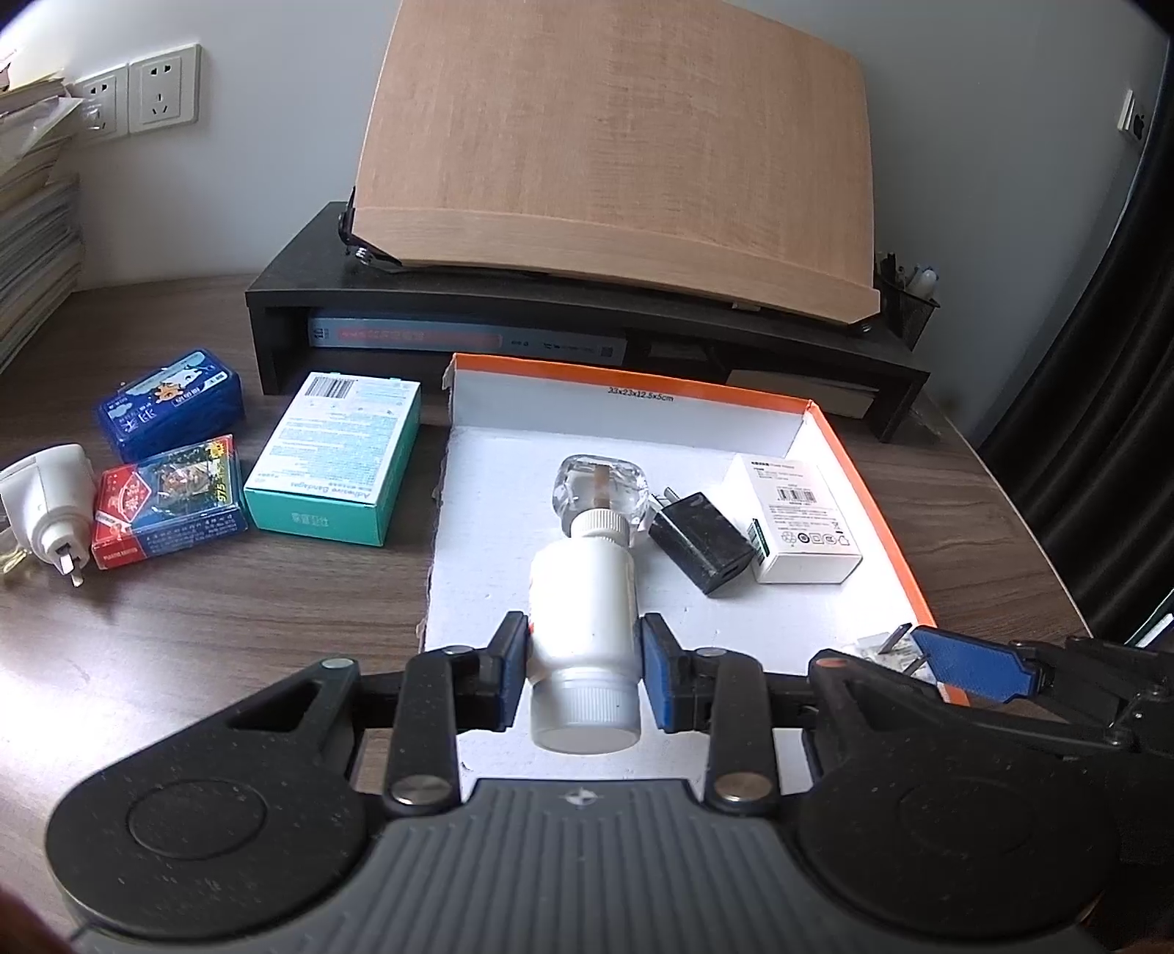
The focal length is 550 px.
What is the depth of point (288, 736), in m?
0.066
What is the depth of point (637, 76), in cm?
29.6
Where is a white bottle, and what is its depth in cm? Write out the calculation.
Position in the image: (585, 660)
Opposite edges: (530, 635), (633, 628)
Span in pixels = sqrt((633 - 530)**2 + (635 - 628)**2) = 103 px
Real span ~ 2.6 cm
Depth = focal length * real span / span in pixels = 550 * 2.6 / 103 = 13.9 cm
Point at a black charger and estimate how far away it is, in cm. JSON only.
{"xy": [690, 528], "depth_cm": 26.1}
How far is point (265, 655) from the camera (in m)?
0.196
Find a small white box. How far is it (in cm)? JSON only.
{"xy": [780, 501], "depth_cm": 28.2}
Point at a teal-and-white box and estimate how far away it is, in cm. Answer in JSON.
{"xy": [328, 475], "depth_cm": 23.3}
